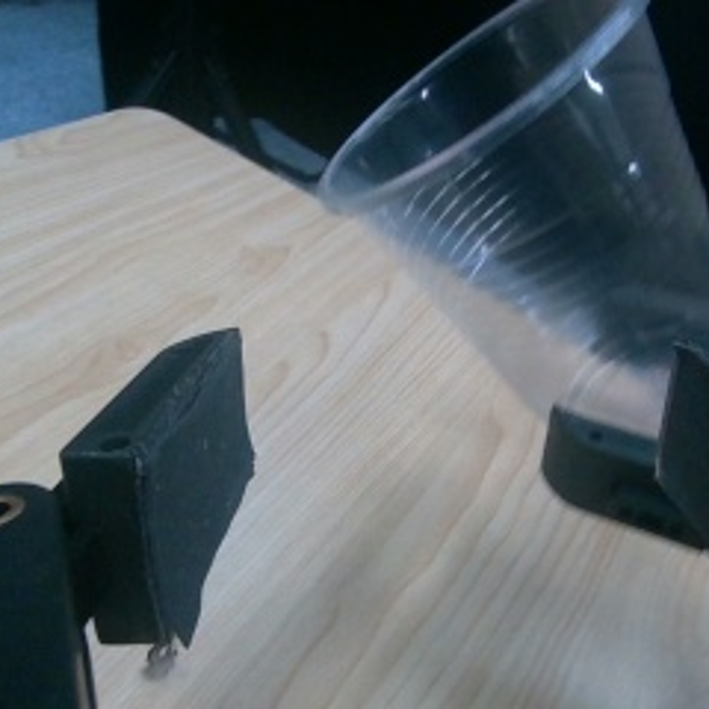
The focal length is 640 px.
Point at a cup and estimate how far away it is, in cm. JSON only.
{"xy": [515, 169], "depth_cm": 10.4}
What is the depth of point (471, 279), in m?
0.12
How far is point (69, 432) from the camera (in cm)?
26.3
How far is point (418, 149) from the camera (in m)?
0.14
